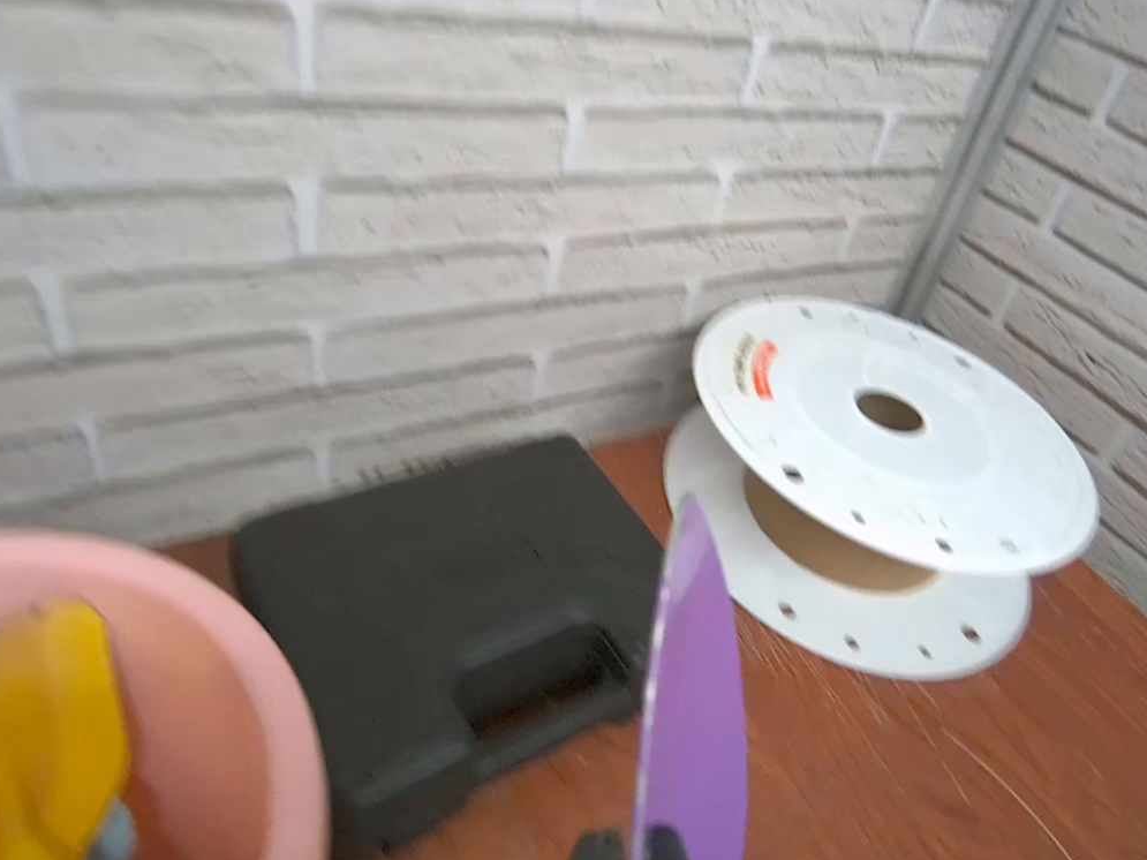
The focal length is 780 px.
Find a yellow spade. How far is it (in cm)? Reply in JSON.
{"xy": [15, 726], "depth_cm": 25.9}
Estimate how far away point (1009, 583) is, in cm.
60.9
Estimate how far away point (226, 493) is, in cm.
54.2
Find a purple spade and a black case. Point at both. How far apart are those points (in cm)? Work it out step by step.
Purple spade: at (691, 775), depth ≈ 10.8 cm
Black case: at (453, 597), depth ≈ 42.8 cm
Difference in the image plane ≈ 11.7 cm
Depth difference = 42.8 - 10.8 = 32.0 cm
Straight-line distance = sqrt(difference in the image plane^2 + depth difference^2) = sqrt(11.7^2 + 32.0^2) = 34.1 cm
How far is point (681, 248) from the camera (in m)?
0.631
